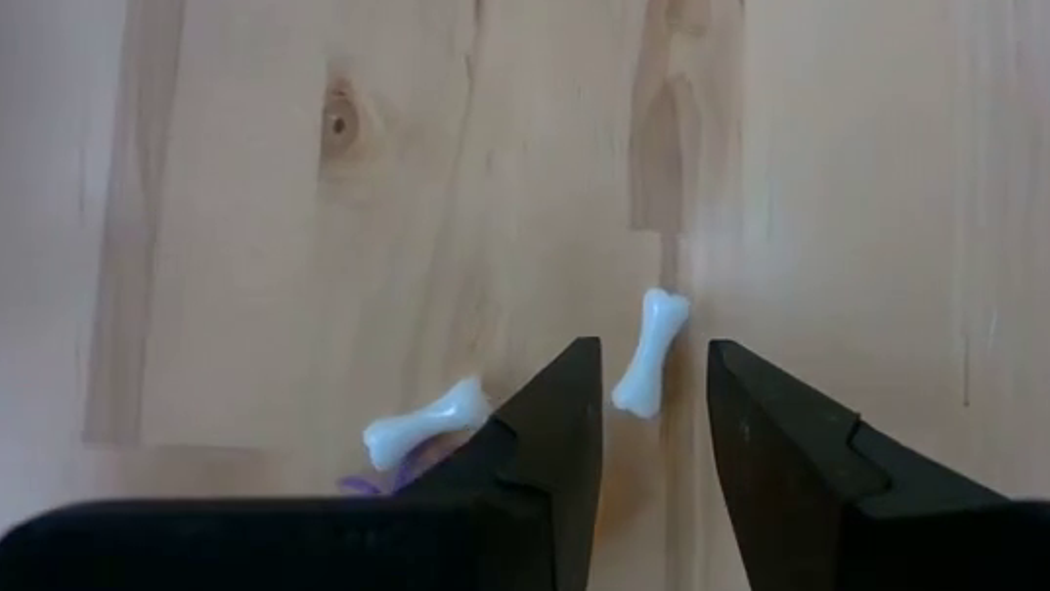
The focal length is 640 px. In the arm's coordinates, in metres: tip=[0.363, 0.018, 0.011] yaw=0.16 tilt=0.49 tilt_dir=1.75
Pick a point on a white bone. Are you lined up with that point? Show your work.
White bone: at (665, 308)
Going straight down, the gripper lands at: (652, 364)
Offset right in the image ≈ 0.003 m
Offset up in the image ≈ 0.012 m
Image right, in the arm's axes = (cos(yaw), sin(yaw)) = (cos(0.16), sin(0.16)) = (0.987, 0.159)
Image up, in the arm's axes = (-sin(yaw), cos(yaw)) = (-0.159, 0.987)
Move = offset right × image right + offset up × image up = 0.003 × (0.987, 0.159) + 0.012 × (-0.159, 0.987) = (0.001, 0.012) m
New position = tip + move = (0.363, 0.018) + (0.001, 0.012) = (0.364, 0.030) m
Distance to move = √(0.001² + 0.012²) = 0.012 m
Lined up (within 0.02 m)? 0.012 < 0.02, so yes
